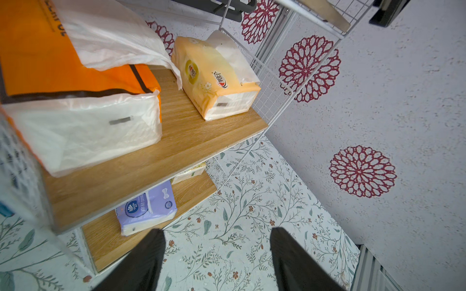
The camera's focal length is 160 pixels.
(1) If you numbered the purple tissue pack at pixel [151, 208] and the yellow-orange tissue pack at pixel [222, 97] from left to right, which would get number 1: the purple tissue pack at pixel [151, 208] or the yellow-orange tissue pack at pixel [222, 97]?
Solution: The purple tissue pack
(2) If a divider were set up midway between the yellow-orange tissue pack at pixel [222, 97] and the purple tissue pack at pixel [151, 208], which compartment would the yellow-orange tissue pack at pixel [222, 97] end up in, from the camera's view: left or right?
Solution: Right
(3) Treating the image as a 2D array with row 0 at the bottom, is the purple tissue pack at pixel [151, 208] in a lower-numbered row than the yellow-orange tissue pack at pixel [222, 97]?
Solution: Yes
